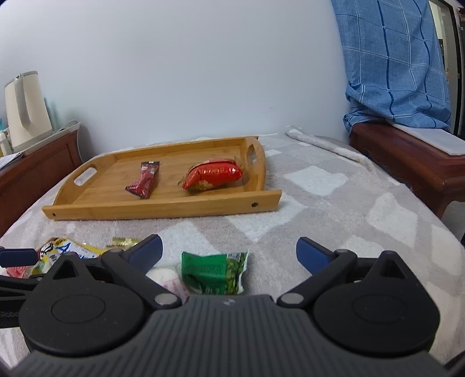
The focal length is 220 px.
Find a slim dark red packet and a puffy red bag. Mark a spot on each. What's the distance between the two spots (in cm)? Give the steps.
Slim dark red packet: at (144, 180), depth ≈ 31.1 cm
Puffy red bag: at (213, 175), depth ≈ 28.8 cm
Gap across the image ≈ 10.8 cm
Depth gap = 31.1 − 28.8 = 2.3 cm
Total distance = √(gap across the image² + depth gap²) = √(10.8² + 2.3²) = 11.0 cm
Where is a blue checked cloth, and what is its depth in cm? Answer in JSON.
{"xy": [392, 63], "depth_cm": 45.0}
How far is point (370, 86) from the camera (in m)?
0.489
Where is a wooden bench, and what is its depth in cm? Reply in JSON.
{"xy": [407, 162], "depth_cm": 33.0}
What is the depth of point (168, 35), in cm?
54.1
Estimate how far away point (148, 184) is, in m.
0.311
